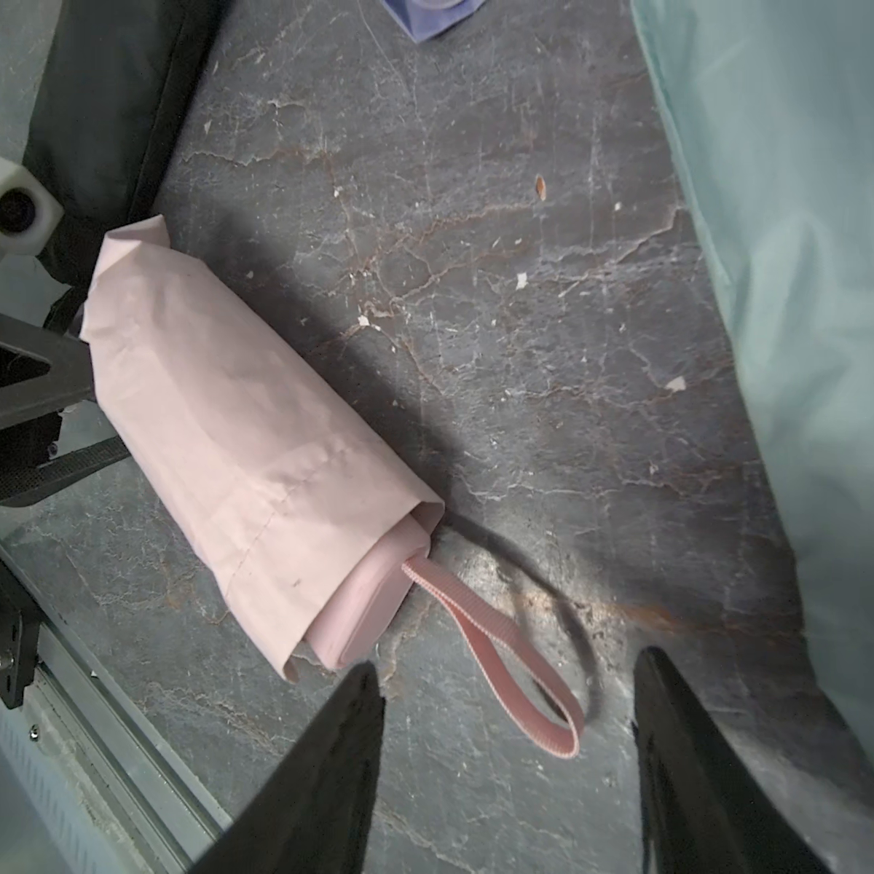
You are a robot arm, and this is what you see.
Estimate how much forward motion is left before the fingertips draw level with the pink handle near [483, 623].
=> Around 3.1 centimetres to go.
In which direction and by how much should the end effector translate sideways to align with the pink handle near [483, 623]?
=> Probably 0.5 centimetres to the left.
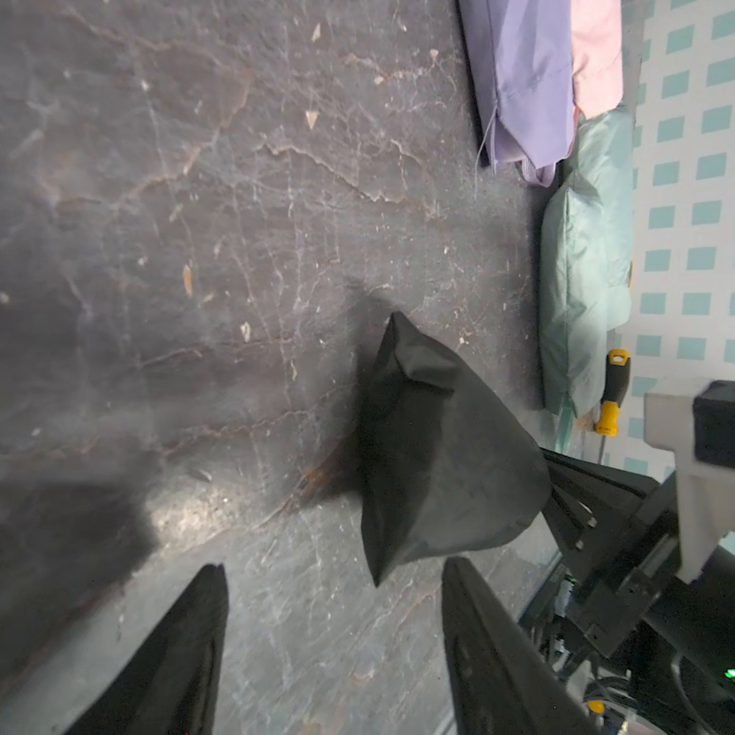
Estimate how much forward motion is left before the fingertips draw level with the pink sleeve near [596, 26].
=> Around 23.8 centimetres to go.
In which direction and by how much should the end effector translate sideways to align with the pink sleeve near [596, 26]?
=> Probably 15.8 centimetres to the right.
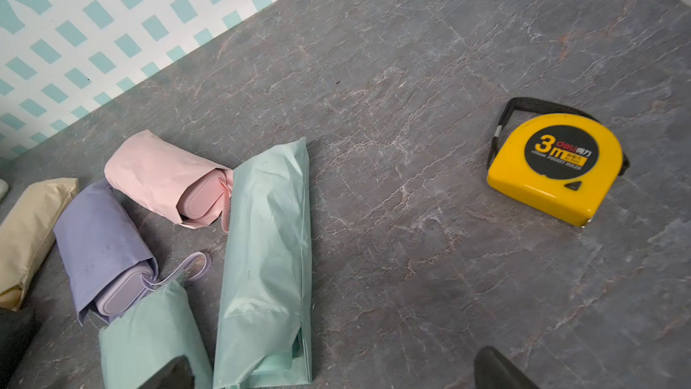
Estimate how much forward motion is left before the fingertips draw level with the yellow tape measure near [560, 160].
=> Around 9.9 centimetres to go.
In which direction and by how much should the end effector translate sideways to align with the yellow tape measure near [560, 160]?
=> Probably 13.5 centimetres to the right.
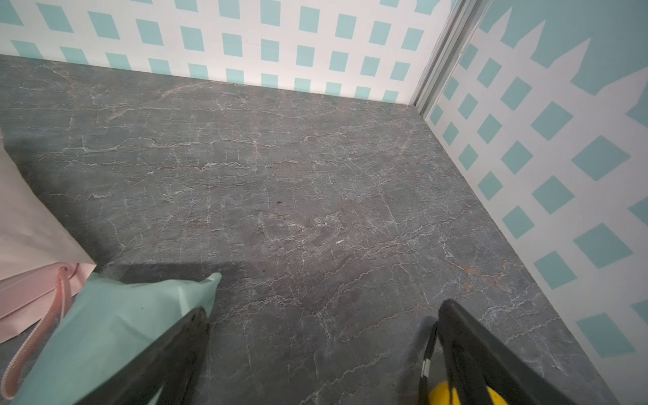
Estimate how much forward motion is left before the fingertips draw level with the pink handle near [61, 301].
=> Around 3.5 centimetres to go.
In which direction and by how much should the end effector translate sideways to align with the pink handle near [61, 301]?
=> Probably 16.1 centimetres to the left.
